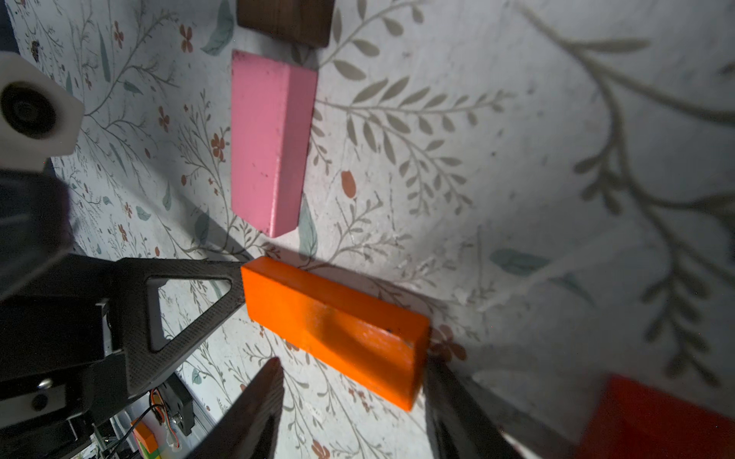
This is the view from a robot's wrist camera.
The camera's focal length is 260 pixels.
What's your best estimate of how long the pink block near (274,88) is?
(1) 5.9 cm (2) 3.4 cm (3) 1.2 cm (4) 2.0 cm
1
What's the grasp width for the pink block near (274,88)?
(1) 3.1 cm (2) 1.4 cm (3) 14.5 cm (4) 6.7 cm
1
